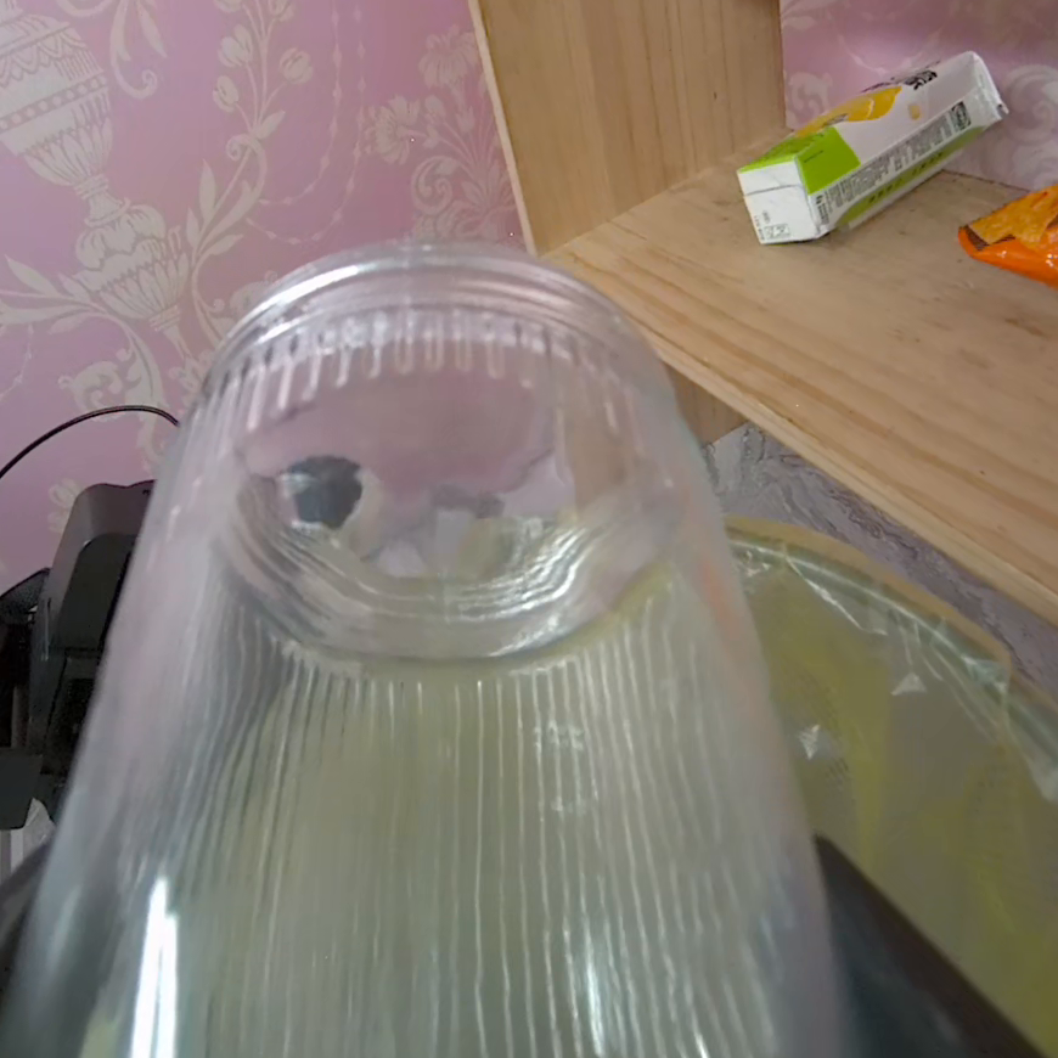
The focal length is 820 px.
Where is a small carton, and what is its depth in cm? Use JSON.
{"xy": [884, 140], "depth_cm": 42.7}
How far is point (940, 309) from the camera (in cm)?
37.6
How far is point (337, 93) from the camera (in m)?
0.612
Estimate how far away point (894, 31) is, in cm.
53.9
